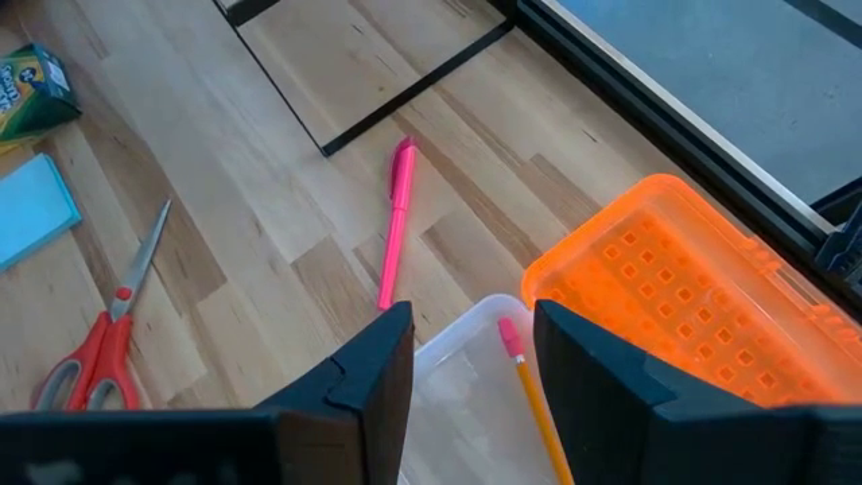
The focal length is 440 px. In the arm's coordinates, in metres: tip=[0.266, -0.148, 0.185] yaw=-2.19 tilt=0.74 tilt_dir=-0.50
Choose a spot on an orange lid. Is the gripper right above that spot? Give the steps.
Orange lid: at (656, 270)
Going straight down, the gripper lands at: (490, 381)
Offset right in the picture: about 0.118 m
Offset up in the picture: about 0.072 m
Picture right, in the arm's axes = (cos(yaw), sin(yaw)) = (cos(-2.19), sin(-2.19)) = (-0.580, -0.814)
Picture up, in the arm's axes = (-sin(yaw), cos(yaw)) = (0.814, -0.580)
Move = offset right * picture right + offset up * picture up = 0.118 * (-0.580, -0.814) + 0.072 * (0.814, -0.580) = (-0.010, -0.138) m
Goal = tip + move = (0.266, -0.148) + (-0.010, -0.138) = (0.256, -0.286) m
Length of the move = sqrt((-0.010)^2 + (-0.138)^2) = 0.138 m
Lined up (within 0.02 m)? 0.138 >= 0.02, so no
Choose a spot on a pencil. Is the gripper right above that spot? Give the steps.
Pencil: at (507, 329)
Going straight down, the gripper lands at: (490, 381)
Offset right in the picture: about 0.013 m
Offset up in the picture: about 0.032 m
Picture right, in the arm's axes = (cos(yaw), sin(yaw)) = (cos(-2.19), sin(-2.19)) = (-0.580, -0.814)
Picture up, in the arm's axes = (-sin(yaw), cos(yaw)) = (0.814, -0.580)
Move = offset right * picture right + offset up * picture up = 0.013 * (-0.580, -0.814) + 0.032 * (0.814, -0.580) = (0.019, -0.029) m
Goal = tip + move = (0.266, -0.148) + (0.019, -0.029) = (0.285, -0.177) m
Length of the move = sqrt(0.019^2 + (-0.029)^2) = 0.035 m
Lined up (within 0.02 m)? 0.035 >= 0.02, so no
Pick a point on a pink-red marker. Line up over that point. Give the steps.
Pink-red marker: at (406, 150)
Going straight down, the gripper lands at: (490, 381)
Offset right in the picture: about -0.058 m
Offset up in the picture: about 0.173 m
Picture right, in the arm's axes = (cos(yaw), sin(yaw)) = (cos(-2.19), sin(-2.19)) = (-0.580, -0.814)
Picture up, in the arm's axes = (-sin(yaw), cos(yaw)) = (0.814, -0.580)
Move = offset right * picture right + offset up * picture up = -0.058 * (-0.580, -0.814) + 0.173 * (0.814, -0.580) = (0.174, -0.053) m
Goal = tip + move = (0.266, -0.148) + (0.174, -0.053) = (0.440, -0.201) m
Length of the move = sqrt(0.174^2 + (-0.053)^2) = 0.182 m
Lined up before the move (within 0.02 m)? 0.182 >= 0.02, so no
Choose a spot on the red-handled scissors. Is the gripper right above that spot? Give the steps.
Red-handled scissors: at (90, 371)
Going straight down, the gripper lands at: (490, 381)
Offset right in the picture: about -0.284 m
Offset up in the picture: about 0.008 m
Picture right, in the arm's axes = (cos(yaw), sin(yaw)) = (cos(-2.19), sin(-2.19)) = (-0.580, -0.814)
Picture up, in the arm's axes = (-sin(yaw), cos(yaw)) = (0.814, -0.580)
Move = offset right * picture right + offset up * picture up = -0.284 * (-0.580, -0.814) + 0.008 * (0.814, -0.580) = (0.171, 0.227) m
Goal = tip + move = (0.266, -0.148) + (0.171, 0.227) = (0.437, 0.079) m
Length of the move = sqrt(0.171^2 + 0.227^2) = 0.284 m
Lined up (within 0.02 m)? 0.284 >= 0.02, so no
